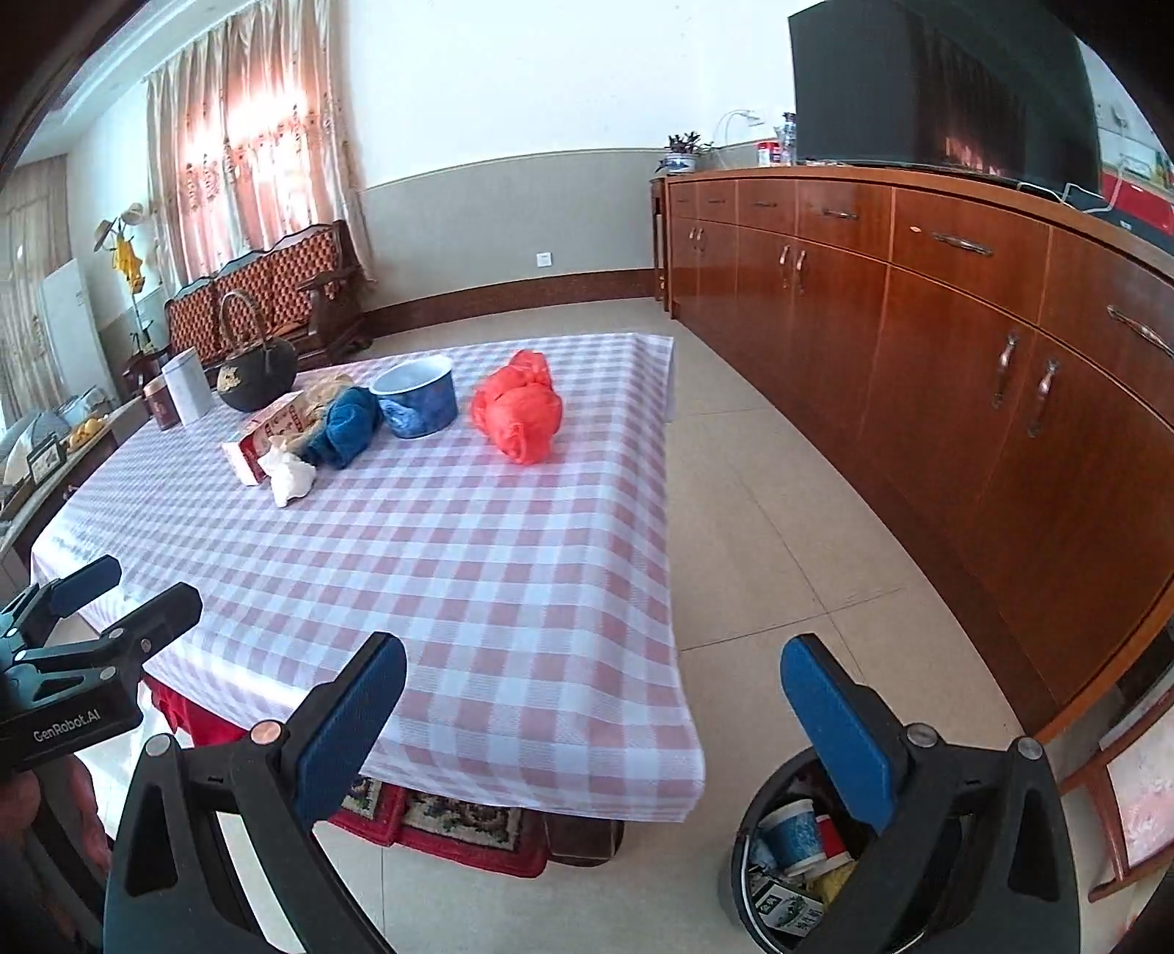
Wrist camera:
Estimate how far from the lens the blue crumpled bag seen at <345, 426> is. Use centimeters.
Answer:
Somewhere near 35.6 cm.
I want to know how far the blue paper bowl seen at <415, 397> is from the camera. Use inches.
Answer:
14.1 in or so.
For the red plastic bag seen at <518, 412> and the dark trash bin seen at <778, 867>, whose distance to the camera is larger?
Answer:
The dark trash bin, by depth.
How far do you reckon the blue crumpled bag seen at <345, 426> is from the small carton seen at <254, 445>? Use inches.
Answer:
I'd say 4.6 in.
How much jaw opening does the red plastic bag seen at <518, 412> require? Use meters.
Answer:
Maybe 0.062 m.
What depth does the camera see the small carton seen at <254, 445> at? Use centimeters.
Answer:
35.4 cm.
